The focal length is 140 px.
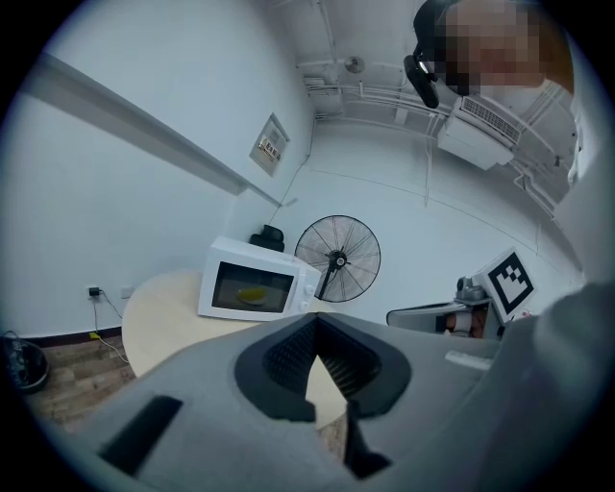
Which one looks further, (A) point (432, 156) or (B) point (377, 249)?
(A) point (432, 156)

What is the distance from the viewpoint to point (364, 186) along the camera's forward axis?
171.1 centimetres

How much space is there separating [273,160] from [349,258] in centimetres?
133.8

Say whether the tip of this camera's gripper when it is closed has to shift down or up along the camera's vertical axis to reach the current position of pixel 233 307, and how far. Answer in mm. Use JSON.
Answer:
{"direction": "down", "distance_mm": 166}

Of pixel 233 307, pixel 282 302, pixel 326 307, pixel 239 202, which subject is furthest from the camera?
pixel 239 202

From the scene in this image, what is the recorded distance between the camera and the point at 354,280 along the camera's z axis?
1.281 meters

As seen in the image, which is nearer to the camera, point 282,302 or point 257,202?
point 282,302

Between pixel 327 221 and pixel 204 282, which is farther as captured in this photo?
pixel 327 221

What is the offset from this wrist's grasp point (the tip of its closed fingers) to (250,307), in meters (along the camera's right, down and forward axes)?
(-0.228, 0.176, 0.373)

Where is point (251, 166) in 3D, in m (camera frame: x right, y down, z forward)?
(-0.554, -0.725, 1.207)

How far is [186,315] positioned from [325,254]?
107.1cm

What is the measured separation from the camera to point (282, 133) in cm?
142.9

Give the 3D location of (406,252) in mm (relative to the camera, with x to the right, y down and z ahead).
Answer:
(1135, 95, 1531)

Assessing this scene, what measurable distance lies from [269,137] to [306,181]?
760mm

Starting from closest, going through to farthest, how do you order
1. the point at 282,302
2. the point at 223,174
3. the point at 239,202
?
the point at 282,302 → the point at 223,174 → the point at 239,202

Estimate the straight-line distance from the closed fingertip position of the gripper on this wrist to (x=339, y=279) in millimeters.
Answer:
1253

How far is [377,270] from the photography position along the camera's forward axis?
1.238 metres

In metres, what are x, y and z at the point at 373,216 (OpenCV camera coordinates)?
(0.755, -0.333, 1.657)

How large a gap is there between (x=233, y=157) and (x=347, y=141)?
5.255ft

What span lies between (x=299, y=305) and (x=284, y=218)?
1522 mm

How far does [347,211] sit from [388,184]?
653 millimetres

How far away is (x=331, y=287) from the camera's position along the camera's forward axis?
1.321 metres

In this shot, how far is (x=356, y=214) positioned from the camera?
1713mm

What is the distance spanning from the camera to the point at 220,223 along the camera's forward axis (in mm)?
1264

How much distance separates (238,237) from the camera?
1469 millimetres

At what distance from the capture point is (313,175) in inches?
74.90

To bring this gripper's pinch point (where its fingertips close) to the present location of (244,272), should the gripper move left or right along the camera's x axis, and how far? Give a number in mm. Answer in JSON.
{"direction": "left", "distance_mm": 227}
